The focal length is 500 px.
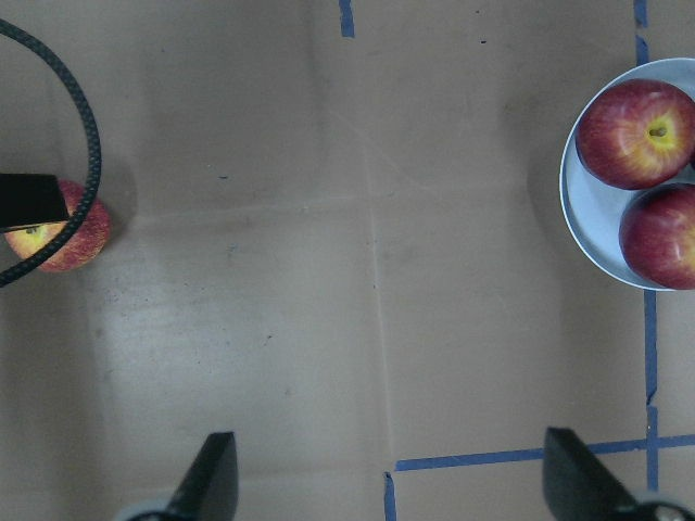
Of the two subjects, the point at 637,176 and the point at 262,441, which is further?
the point at 262,441

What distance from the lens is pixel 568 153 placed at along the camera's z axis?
406 mm

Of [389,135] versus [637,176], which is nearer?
[637,176]

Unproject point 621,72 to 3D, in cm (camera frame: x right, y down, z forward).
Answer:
(22.1, -15.4, 40.6)

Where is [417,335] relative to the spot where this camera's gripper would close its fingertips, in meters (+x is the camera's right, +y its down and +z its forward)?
(0.047, 0.006, 0.276)

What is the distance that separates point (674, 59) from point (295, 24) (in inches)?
11.62

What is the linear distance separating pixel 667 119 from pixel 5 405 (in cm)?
58.0

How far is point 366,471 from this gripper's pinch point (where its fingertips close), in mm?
321

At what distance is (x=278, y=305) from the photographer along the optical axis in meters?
0.435

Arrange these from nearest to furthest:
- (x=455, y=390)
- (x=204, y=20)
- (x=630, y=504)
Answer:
(x=630, y=504) → (x=204, y=20) → (x=455, y=390)

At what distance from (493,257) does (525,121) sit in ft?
0.377

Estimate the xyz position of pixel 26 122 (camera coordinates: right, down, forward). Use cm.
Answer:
(-26.8, -11.6, 41.7)

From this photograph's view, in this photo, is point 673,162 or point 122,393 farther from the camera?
point 122,393

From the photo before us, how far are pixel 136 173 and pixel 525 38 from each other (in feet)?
1.104

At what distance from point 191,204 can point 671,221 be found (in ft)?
1.211

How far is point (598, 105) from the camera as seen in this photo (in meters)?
0.358

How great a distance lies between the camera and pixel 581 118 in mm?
375

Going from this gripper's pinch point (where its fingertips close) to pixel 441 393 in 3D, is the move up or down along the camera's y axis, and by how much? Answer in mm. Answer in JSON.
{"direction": "down", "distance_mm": 58}

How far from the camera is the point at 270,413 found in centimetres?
44.7

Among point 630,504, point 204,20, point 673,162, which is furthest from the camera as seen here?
point 204,20

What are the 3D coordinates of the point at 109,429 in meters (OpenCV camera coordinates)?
(-0.215, 0.150, 0.450)

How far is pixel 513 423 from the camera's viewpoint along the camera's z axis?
1.464 ft

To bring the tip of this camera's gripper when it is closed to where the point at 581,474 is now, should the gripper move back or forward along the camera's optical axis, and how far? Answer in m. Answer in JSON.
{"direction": "back", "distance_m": 0.040}

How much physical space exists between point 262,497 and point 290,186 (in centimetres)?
28.2

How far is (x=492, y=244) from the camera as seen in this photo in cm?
42.6

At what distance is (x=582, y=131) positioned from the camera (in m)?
0.370

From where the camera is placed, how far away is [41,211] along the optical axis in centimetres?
32.8
